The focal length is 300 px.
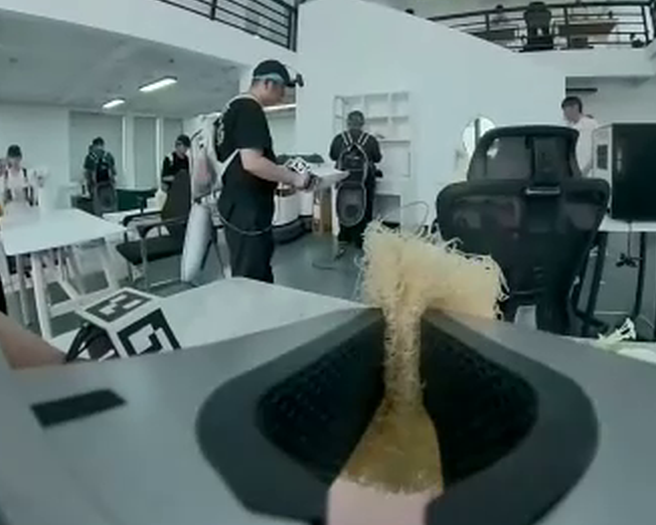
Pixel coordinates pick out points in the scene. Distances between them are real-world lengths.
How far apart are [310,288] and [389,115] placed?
7.536ft

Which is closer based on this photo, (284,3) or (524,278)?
(524,278)

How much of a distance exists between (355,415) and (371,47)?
4.15 m

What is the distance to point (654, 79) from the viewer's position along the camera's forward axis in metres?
2.32

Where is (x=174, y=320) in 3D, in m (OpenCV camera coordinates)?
(-0.365, 0.151, 0.750)

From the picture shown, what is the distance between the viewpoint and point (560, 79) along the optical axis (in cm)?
227.1

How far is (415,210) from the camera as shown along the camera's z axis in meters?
3.64

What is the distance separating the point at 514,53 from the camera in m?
2.40

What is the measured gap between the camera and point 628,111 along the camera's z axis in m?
2.83

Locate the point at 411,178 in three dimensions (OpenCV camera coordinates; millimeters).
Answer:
(1018, -1019, 3552)

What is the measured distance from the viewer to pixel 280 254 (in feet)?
11.95

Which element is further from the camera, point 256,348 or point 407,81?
point 407,81

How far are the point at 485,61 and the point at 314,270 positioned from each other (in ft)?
9.94

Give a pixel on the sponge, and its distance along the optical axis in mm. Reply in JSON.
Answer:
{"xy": [409, 300], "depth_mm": 108}

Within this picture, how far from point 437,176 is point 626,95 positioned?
141.57 inches

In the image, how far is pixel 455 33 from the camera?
260.8cm

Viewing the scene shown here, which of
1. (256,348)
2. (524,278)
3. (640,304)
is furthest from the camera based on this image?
(640,304)

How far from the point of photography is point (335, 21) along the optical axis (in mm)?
3332
